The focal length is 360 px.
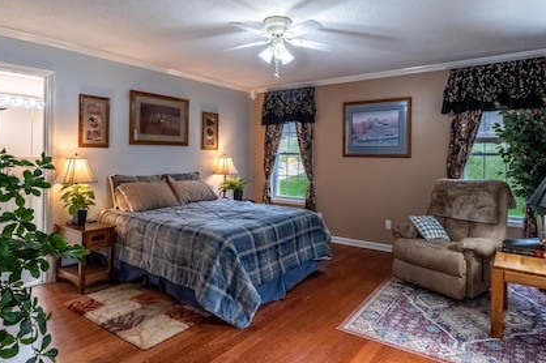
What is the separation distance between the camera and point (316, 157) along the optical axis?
5412 millimetres

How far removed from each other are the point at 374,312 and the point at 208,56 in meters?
3.16

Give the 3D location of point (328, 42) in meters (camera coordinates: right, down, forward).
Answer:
(0.56, -1.39, 3.49)

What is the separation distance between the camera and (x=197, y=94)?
5.22 metres

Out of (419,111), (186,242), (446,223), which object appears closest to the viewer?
(186,242)

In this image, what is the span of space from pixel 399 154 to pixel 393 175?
28cm

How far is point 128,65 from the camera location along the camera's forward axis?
4.42m

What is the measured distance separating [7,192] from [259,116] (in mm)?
5360

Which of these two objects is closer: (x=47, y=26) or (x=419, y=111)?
(x=47, y=26)

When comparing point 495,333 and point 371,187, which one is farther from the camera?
point 371,187

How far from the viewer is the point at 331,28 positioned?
310 cm

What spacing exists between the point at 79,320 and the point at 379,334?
89.9 inches

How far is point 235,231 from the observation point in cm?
309

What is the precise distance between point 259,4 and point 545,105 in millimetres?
2799

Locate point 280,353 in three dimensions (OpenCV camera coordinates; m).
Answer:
(0.06, 1.12, 2.51)

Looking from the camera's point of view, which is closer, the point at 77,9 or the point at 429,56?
the point at 77,9

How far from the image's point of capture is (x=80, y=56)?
13.1 ft

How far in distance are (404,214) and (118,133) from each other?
3.65 meters

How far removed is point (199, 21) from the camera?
10.0 feet

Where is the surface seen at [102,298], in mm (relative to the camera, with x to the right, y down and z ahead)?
(-1498, 1017, 3448)

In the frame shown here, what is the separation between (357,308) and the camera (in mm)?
3124

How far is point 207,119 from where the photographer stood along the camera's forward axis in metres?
5.36

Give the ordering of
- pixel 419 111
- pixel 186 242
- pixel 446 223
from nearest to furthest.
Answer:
1. pixel 186 242
2. pixel 446 223
3. pixel 419 111
